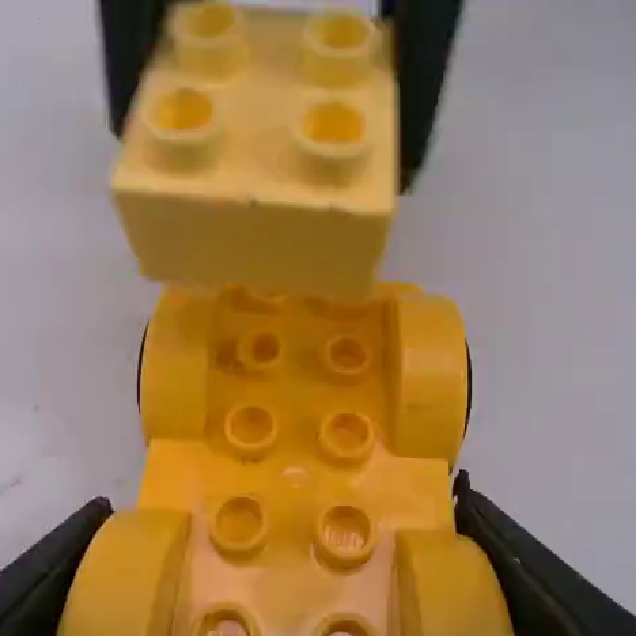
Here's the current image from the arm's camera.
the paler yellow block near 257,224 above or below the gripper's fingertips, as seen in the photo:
above
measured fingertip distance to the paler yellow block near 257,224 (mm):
58
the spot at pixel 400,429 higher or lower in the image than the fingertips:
higher
